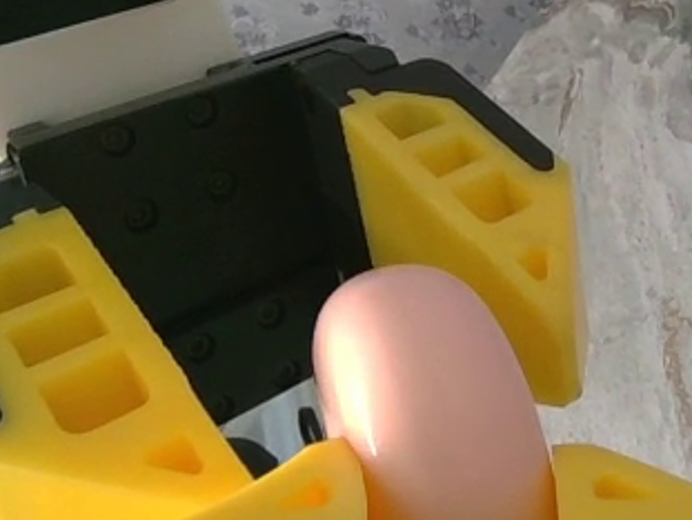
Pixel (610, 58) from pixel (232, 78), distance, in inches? 18.1 inches
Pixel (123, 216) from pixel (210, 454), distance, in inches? 2.8 inches
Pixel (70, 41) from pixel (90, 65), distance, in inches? 0.2 inches
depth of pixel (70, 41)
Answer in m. 0.150 metres
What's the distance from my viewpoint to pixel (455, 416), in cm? 8.4 centimetres
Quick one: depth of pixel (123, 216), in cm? 15.6 centimetres
